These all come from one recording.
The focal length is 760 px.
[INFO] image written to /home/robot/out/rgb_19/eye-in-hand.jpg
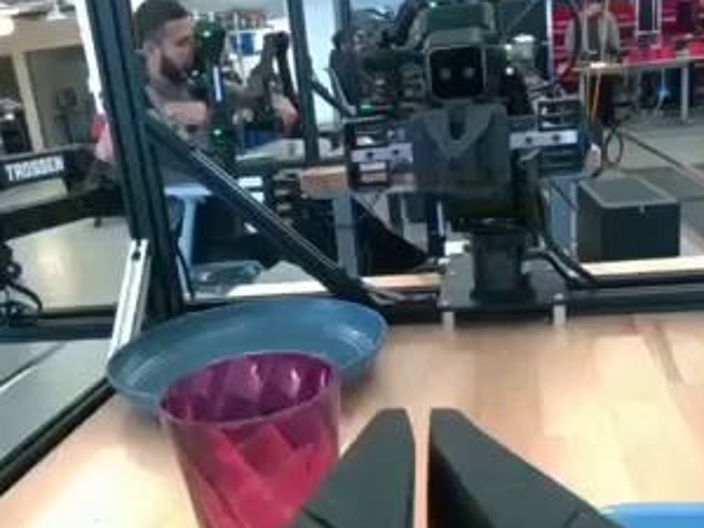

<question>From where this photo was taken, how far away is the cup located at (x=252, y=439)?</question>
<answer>32.2cm</answer>
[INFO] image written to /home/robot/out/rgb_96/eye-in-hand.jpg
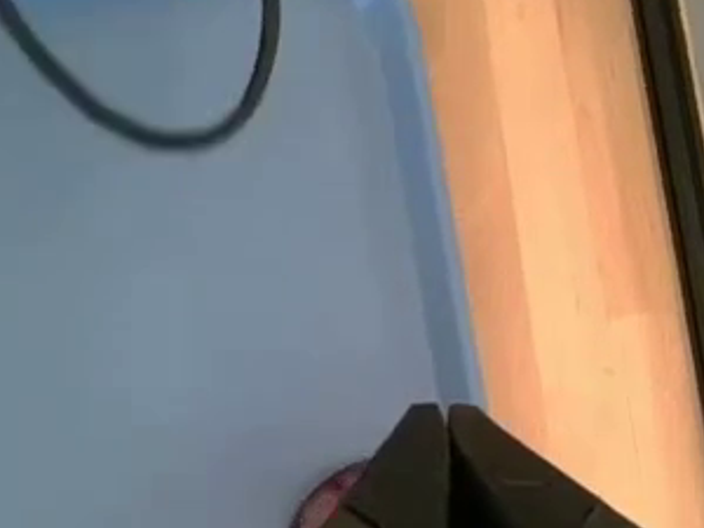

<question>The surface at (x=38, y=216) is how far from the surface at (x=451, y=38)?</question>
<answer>26.2cm</answer>
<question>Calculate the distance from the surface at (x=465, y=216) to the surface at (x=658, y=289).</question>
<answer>12.7cm</answer>
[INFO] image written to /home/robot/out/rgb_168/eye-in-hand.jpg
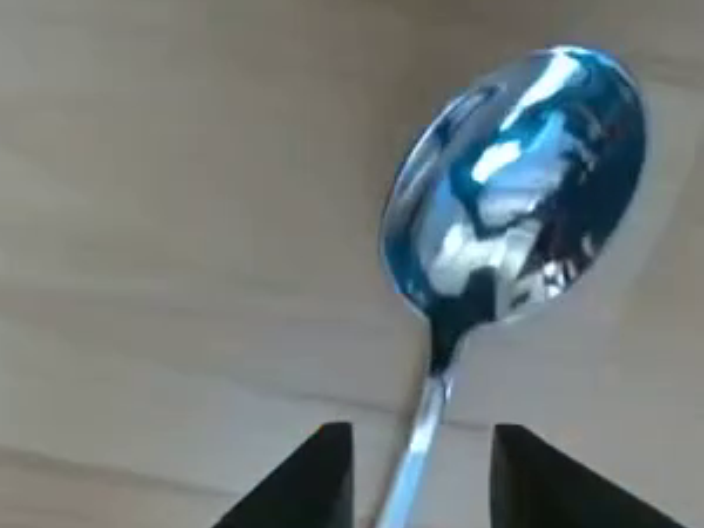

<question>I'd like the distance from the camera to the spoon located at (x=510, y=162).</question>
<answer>11.0cm</answer>
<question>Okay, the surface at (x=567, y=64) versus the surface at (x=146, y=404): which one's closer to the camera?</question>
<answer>the surface at (x=567, y=64)</answer>
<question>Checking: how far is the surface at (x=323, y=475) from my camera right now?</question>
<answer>8.3cm</answer>
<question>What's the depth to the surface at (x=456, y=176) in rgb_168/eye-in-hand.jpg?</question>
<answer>11.1cm</answer>
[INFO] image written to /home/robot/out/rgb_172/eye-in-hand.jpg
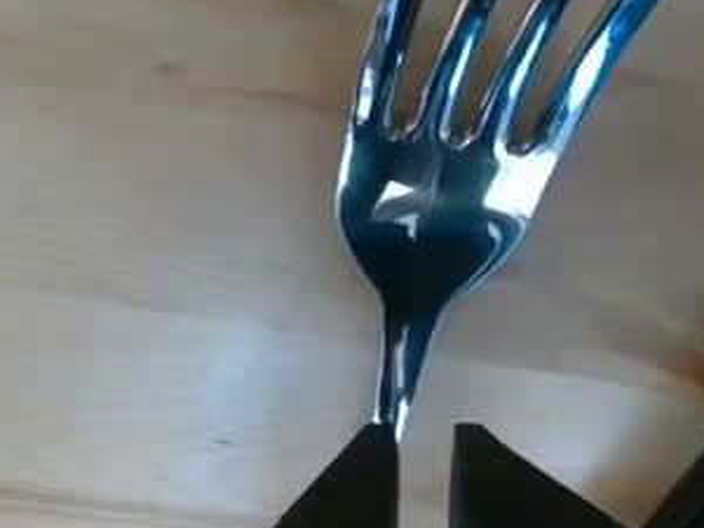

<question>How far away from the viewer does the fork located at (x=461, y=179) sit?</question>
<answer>9.1cm</answer>
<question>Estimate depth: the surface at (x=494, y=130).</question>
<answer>8.8cm</answer>
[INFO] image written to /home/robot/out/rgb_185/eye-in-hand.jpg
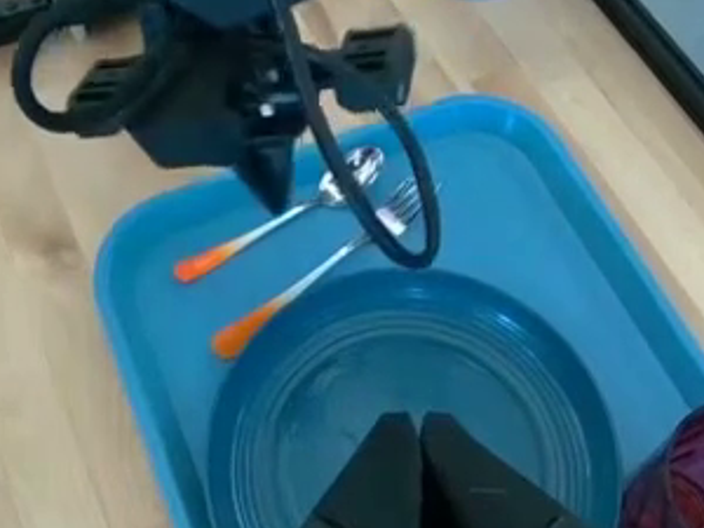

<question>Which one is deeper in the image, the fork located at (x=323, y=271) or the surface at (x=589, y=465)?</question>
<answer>the fork located at (x=323, y=271)</answer>
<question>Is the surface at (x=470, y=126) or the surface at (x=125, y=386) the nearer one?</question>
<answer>the surface at (x=125, y=386)</answer>
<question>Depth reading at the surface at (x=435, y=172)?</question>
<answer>57.9cm</answer>
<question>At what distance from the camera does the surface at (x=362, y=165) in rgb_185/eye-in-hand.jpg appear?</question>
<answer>57.4cm</answer>
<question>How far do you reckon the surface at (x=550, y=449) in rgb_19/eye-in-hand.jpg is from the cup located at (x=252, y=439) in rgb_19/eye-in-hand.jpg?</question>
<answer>24.5cm</answer>
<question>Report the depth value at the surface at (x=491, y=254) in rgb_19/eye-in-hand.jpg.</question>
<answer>77.7cm</answer>
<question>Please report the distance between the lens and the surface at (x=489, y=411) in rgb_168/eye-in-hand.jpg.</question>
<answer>13.5cm</answer>
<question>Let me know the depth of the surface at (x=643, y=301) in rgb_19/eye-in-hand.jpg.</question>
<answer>74.8cm</answer>
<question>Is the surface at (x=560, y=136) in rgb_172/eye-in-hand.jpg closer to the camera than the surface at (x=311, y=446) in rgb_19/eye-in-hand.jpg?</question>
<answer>yes</answer>
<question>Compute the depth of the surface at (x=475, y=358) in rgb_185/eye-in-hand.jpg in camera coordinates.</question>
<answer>49.8cm</answer>
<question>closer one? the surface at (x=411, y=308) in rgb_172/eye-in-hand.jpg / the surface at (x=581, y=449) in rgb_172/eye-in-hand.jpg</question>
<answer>the surface at (x=411, y=308) in rgb_172/eye-in-hand.jpg</answer>
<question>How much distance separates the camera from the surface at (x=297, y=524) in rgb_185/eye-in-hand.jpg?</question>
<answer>44.0cm</answer>
